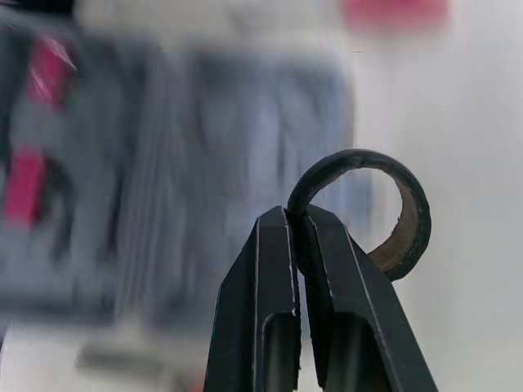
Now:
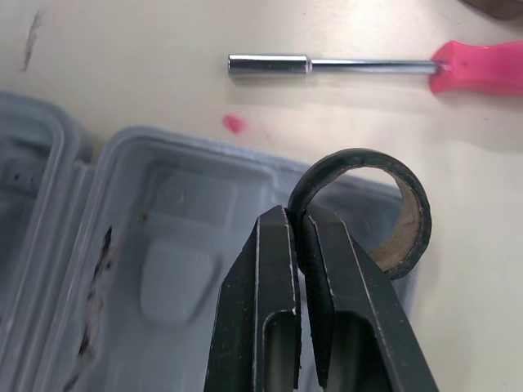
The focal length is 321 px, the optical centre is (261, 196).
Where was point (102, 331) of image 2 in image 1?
[184, 147]
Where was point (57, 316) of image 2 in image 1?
[163, 133]
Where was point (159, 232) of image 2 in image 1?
[207, 92]
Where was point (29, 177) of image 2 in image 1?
[135, 71]
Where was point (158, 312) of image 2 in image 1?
[213, 134]
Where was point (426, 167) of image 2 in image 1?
[344, 47]
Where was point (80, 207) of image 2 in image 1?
[167, 78]
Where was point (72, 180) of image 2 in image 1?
[161, 64]
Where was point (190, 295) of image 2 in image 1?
[229, 123]
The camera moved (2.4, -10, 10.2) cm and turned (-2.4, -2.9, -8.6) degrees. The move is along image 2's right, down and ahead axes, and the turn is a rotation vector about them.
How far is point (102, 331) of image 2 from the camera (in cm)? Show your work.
In image 1: (184, 147)
Lens distortion: small
With the camera's turn undone = (184, 147) rotated by (2.4, 2.9, 8.6) degrees = (210, 124)
Parallax in y = 124 − 331 = -207 px
Pixels from centre = 124 − 196 = -72 px
Depth = (focal length × move down − pixels from centre × move ahead) ÷ parallax = (321 × (-10) − (-72) × 10.2) ÷ (-207) = (-3210 − (-734.4)) ÷ (-207) = -2475.6 ÷ (-207) = 12.0 cm
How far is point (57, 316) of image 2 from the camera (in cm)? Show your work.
In image 1: (163, 133)
Lens distortion: small
With the camera's turn undone = (163, 133) rotated by (2.4, 2.9, 8.6) degrees = (191, 107)
Parallax in y = 107 − 316 = -209 px
Pixels from centre = 107 − 196 = -89 px
Depth = (focal length × move down − pixels from centre × move ahead) ÷ parallax = (321 × (-10) − (-89) × 10.2) ÷ (-209) = (-3210 − (-907.8)) ÷ (-209) = -2302.2 ÷ (-209) = 11.0 cm
